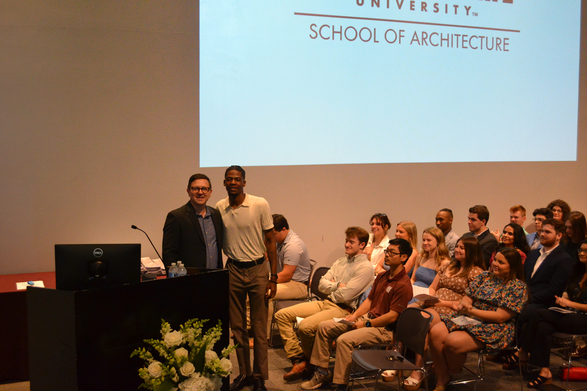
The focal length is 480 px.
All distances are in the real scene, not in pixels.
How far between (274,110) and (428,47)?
2.02 meters

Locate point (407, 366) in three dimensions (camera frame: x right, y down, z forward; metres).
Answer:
(0.71, 1.06, 2.98)

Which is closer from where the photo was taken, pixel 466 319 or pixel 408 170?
pixel 466 319

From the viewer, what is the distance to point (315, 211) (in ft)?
17.6

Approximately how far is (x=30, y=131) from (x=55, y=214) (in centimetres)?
78

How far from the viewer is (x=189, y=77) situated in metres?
4.83

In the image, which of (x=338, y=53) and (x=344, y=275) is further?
(x=338, y=53)

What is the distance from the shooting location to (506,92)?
595cm

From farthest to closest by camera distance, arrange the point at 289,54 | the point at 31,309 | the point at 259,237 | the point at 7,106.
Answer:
the point at 289,54, the point at 7,106, the point at 259,237, the point at 31,309

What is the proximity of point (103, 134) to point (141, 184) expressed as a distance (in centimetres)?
59

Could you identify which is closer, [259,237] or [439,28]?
[259,237]

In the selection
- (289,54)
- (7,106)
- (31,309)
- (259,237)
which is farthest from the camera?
(289,54)

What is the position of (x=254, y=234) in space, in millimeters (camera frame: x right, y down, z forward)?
(-271, 272, 3389)

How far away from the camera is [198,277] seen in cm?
245

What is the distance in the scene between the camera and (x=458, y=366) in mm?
3344

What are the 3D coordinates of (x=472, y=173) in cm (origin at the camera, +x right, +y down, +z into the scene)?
(221, -27, 594)

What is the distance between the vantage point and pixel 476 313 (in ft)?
11.1

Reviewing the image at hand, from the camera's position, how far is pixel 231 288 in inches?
133

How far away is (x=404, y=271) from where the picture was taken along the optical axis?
11.6 feet

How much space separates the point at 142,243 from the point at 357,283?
220 centimetres

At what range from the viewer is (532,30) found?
6.01 metres

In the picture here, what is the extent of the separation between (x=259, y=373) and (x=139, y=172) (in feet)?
7.69

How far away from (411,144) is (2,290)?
429cm
